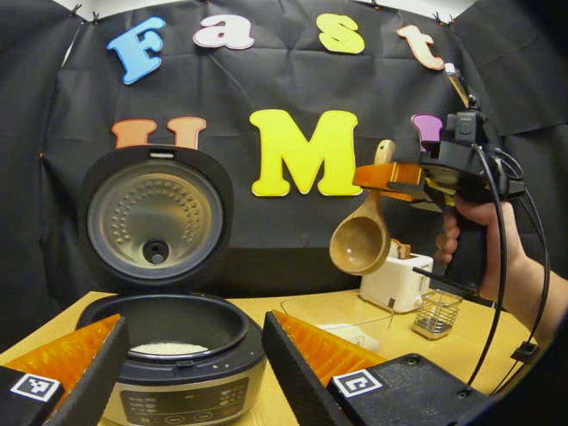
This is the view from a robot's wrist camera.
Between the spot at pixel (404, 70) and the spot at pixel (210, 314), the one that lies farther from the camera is the spot at pixel (404, 70).
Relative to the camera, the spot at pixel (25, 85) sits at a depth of 52cm.
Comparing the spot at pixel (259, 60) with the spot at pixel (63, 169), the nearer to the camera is the spot at pixel (63, 169).
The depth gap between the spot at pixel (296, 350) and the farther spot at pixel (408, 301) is 52cm.
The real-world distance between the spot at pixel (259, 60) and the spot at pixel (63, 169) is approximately 78cm.
